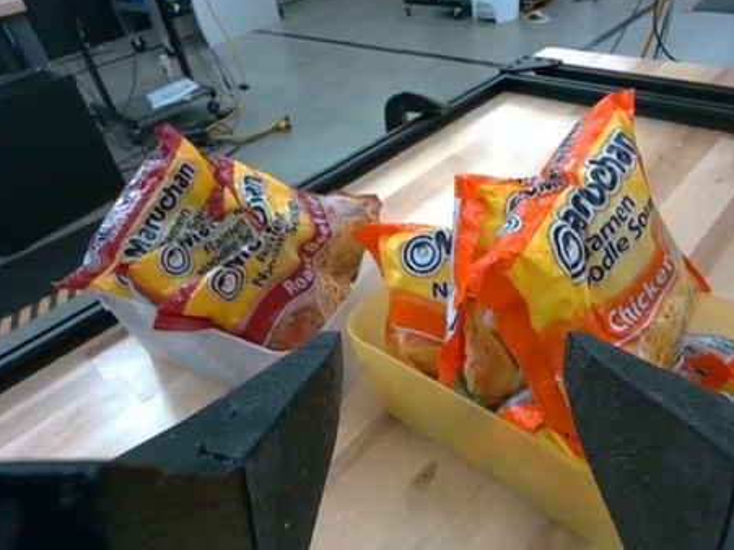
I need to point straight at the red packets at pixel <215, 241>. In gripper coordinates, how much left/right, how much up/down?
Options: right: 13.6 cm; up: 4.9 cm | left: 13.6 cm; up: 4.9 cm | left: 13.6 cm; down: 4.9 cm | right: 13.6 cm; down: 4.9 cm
left: 13.6 cm; down: 4.9 cm
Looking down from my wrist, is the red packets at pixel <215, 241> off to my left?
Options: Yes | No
Yes
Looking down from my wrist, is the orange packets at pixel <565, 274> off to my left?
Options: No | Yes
No
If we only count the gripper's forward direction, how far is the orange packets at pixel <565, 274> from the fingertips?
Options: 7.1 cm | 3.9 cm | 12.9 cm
7.1 cm
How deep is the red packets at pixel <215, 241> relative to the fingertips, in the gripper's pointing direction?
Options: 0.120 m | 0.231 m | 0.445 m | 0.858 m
0.231 m
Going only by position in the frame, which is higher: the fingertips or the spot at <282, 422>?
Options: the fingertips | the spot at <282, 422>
the fingertips
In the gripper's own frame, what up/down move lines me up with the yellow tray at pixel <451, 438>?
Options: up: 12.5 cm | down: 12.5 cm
down: 12.5 cm
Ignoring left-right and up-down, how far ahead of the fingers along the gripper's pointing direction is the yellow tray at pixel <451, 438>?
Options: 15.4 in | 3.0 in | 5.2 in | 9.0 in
5.2 in
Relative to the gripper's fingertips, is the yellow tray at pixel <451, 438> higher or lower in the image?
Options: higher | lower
lower
